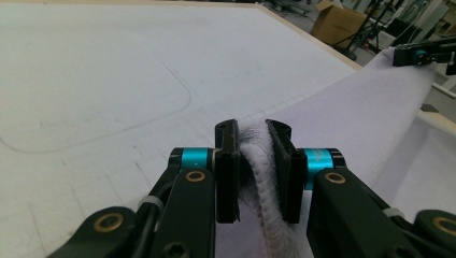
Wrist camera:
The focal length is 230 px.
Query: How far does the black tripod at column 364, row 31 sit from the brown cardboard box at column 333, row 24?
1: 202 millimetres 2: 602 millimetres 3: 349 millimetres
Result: 3
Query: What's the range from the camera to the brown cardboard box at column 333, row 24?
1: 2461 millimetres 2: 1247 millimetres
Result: 1
